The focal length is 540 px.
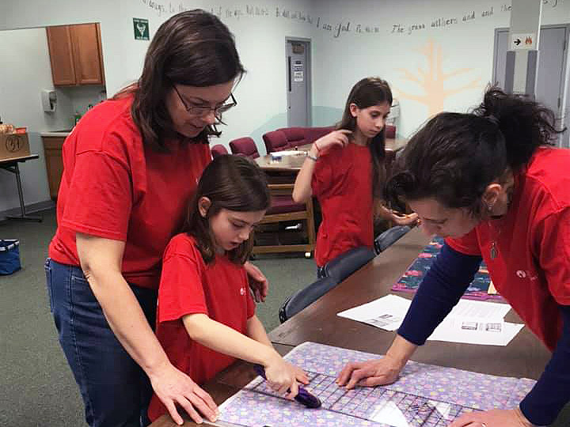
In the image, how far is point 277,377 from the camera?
108 centimetres

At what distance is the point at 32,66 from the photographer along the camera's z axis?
650 centimetres

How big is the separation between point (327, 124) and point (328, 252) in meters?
6.47

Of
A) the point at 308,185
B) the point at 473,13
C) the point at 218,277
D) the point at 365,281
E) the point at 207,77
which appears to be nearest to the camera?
the point at 207,77

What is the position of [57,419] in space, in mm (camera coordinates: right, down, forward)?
(-983, 891, 2328)

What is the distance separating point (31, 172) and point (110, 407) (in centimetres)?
586

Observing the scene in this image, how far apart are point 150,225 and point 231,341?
12.7 inches

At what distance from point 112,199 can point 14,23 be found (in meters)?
5.15

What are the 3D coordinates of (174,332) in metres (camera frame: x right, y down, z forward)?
(-0.26, 0.28, 1.26)

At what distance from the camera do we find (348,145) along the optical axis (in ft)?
7.94

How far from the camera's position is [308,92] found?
8.49 meters

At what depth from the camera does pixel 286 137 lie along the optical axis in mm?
7004

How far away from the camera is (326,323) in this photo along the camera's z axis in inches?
60.8

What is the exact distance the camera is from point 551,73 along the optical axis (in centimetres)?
717

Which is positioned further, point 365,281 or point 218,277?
point 365,281

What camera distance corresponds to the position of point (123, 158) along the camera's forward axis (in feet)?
3.62

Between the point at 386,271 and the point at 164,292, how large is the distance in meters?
1.09

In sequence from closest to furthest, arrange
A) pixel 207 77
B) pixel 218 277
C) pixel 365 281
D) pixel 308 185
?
1. pixel 207 77
2. pixel 218 277
3. pixel 365 281
4. pixel 308 185

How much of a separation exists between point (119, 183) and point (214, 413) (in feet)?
1.63

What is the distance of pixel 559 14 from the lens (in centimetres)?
689

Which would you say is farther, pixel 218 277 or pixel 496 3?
pixel 496 3

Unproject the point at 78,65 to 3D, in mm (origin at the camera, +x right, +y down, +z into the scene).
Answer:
(-2493, -1794, 6516)

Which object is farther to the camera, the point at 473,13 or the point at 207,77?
the point at 473,13
